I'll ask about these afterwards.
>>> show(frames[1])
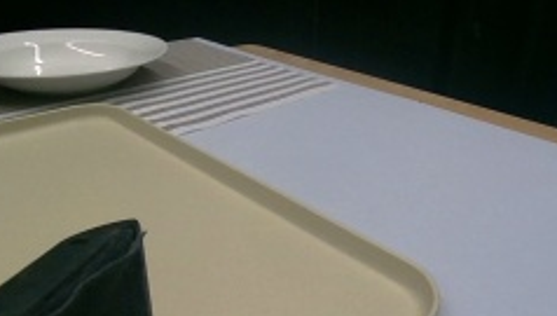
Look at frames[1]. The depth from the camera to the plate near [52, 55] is 24.6 inches.
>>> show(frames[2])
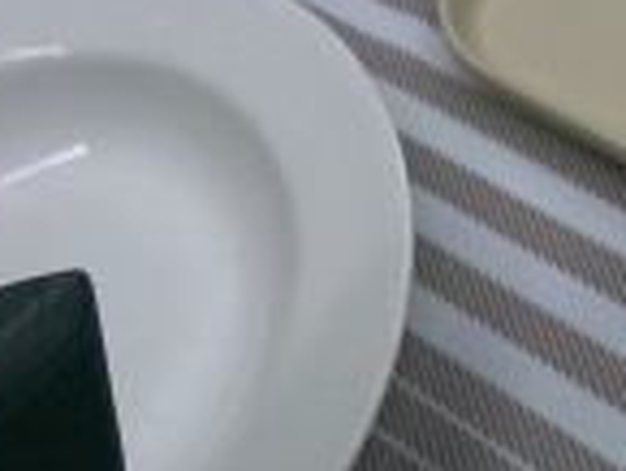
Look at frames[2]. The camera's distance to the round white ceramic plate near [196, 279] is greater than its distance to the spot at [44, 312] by 6.8 inches.
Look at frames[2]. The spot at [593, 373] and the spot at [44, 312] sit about 6.2 inches from each other.
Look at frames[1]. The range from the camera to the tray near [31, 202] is 13.6 inches.
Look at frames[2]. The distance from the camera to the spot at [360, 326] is 8.1 inches.
